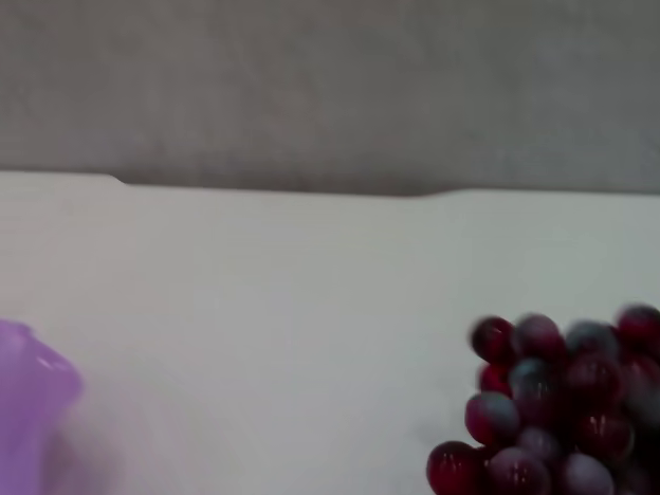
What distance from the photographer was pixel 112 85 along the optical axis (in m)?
0.658

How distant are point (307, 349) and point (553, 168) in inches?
10.84

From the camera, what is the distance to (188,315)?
1.377ft

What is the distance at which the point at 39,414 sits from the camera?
0.288 meters

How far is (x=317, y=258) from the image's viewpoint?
47.0 cm

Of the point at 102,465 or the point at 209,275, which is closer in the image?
the point at 102,465

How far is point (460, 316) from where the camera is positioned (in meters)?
0.381

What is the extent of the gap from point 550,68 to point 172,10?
1.117ft

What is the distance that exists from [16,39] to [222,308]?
1.488 ft

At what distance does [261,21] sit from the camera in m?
0.563

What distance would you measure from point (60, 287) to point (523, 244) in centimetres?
33.6

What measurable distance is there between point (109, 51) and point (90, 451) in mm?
453

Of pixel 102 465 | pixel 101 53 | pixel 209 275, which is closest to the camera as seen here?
pixel 102 465

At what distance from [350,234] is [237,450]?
230mm

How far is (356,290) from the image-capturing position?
0.422m

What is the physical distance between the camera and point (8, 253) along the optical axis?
54.6cm

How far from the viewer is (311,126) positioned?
588 millimetres

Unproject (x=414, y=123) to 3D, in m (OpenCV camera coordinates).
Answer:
(0.072, -0.106, 0.548)

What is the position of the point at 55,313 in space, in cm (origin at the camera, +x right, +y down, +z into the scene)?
(-18.8, 4.5, 44.4)

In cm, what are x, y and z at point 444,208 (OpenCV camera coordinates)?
(9.3, -3.1, 51.9)

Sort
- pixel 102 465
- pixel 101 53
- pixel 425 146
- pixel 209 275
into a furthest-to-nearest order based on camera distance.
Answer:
1. pixel 101 53
2. pixel 425 146
3. pixel 209 275
4. pixel 102 465

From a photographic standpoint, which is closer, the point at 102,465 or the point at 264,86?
the point at 102,465

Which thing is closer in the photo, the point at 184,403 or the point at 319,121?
the point at 184,403
